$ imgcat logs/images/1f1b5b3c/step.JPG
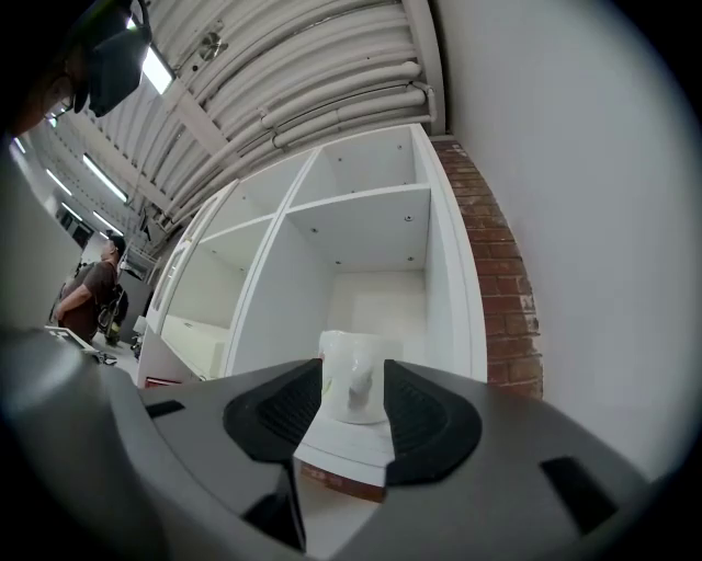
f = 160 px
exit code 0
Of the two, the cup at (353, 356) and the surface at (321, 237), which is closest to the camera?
the cup at (353, 356)
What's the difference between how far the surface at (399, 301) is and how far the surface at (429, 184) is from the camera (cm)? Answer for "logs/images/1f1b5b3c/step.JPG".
~18.5 cm
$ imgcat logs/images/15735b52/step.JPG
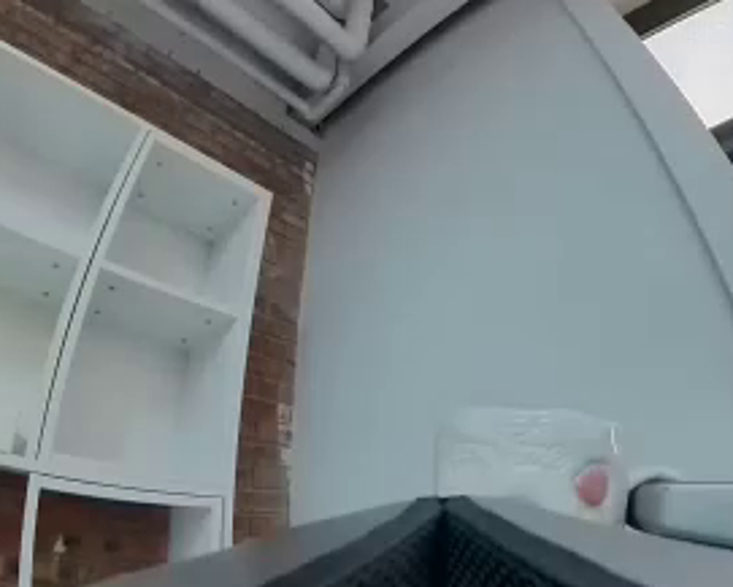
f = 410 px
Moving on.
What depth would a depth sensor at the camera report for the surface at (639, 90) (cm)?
~66.5 cm
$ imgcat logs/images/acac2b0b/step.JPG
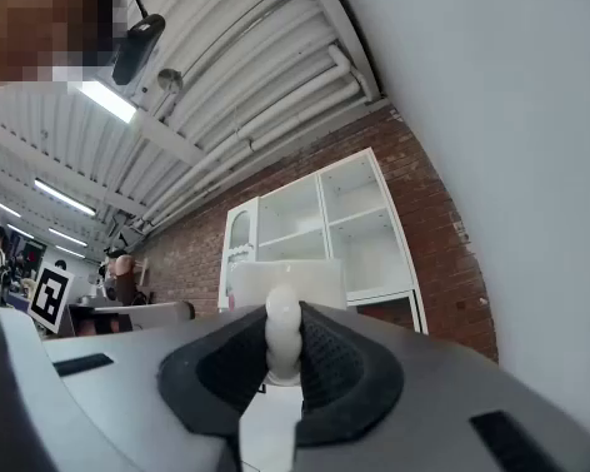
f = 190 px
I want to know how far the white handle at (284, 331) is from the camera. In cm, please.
~10.6 cm
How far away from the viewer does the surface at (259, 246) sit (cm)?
~104.5 cm
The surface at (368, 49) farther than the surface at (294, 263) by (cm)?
~82.4 cm
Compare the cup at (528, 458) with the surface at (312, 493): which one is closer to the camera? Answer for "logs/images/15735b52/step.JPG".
the cup at (528, 458)
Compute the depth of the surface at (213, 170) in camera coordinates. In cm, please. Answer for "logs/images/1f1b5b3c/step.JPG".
~121.8 cm
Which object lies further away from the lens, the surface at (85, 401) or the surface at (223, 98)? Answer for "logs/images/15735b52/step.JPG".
the surface at (223, 98)
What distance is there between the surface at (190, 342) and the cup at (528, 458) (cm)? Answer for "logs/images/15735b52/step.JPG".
~85.4 cm
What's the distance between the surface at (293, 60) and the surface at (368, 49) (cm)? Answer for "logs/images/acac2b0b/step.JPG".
~60.3 cm
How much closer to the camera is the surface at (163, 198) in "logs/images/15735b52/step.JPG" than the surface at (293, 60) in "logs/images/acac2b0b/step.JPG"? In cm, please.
21.5 cm
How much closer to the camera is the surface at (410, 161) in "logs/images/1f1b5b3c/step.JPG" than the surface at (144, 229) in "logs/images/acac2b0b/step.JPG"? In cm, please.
249.3 cm
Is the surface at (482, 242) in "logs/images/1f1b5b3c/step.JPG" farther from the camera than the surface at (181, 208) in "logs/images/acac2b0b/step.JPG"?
no
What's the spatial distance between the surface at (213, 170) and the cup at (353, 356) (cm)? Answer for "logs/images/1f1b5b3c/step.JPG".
~214.9 cm
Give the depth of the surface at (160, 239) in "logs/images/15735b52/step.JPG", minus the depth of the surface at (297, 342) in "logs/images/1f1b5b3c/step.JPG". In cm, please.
67.1 cm
